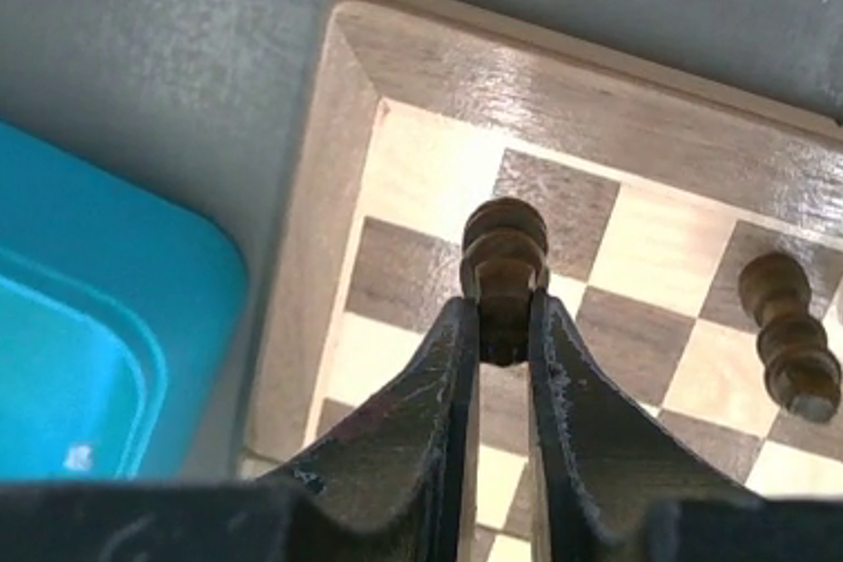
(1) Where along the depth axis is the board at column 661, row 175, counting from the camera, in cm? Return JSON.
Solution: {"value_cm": 21.8}
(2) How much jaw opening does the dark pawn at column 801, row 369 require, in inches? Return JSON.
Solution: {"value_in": 0.6}
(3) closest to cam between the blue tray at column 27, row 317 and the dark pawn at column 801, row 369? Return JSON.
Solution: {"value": "dark pawn"}
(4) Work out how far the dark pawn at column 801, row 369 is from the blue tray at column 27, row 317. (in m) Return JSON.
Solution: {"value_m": 0.244}
